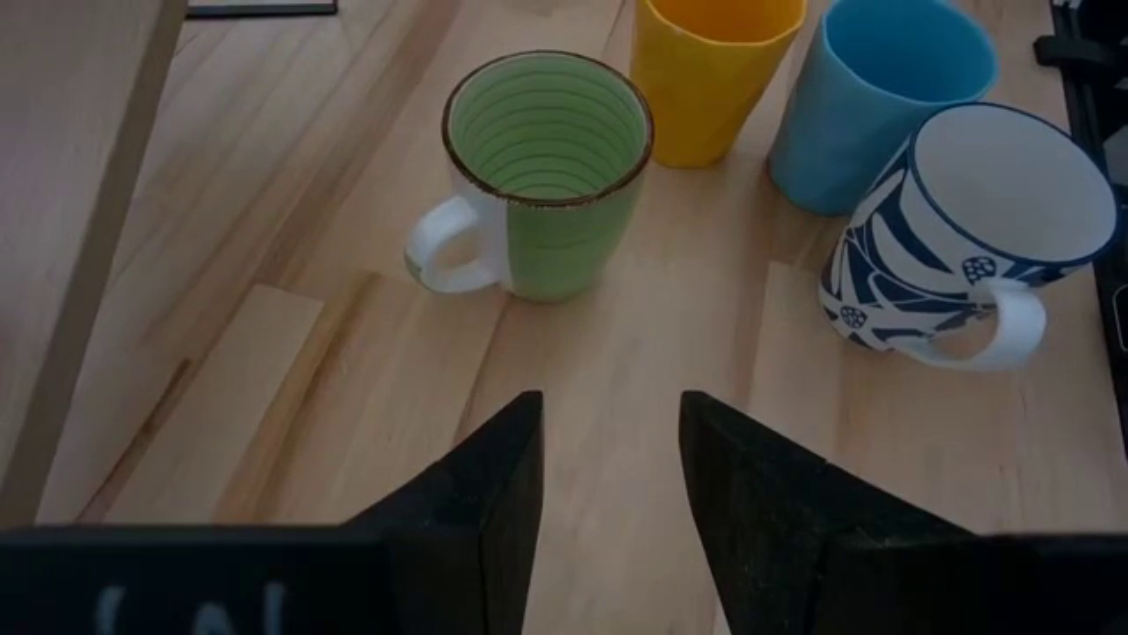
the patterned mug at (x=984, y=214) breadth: 0.075 m.
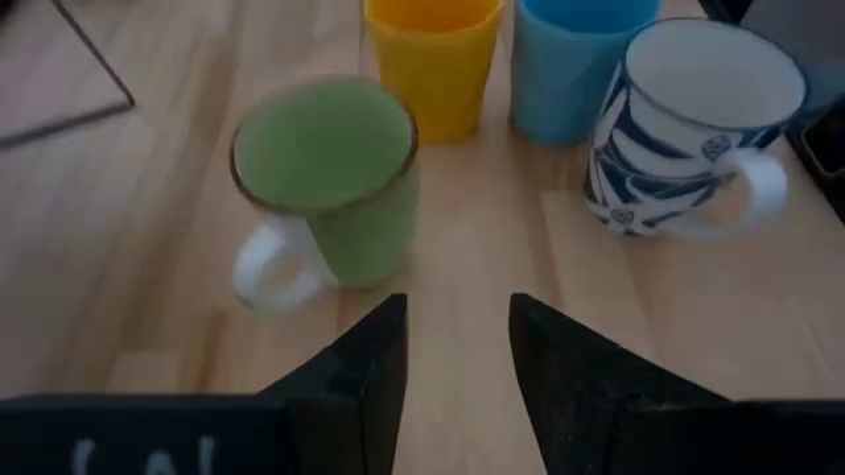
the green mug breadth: 0.079 m.
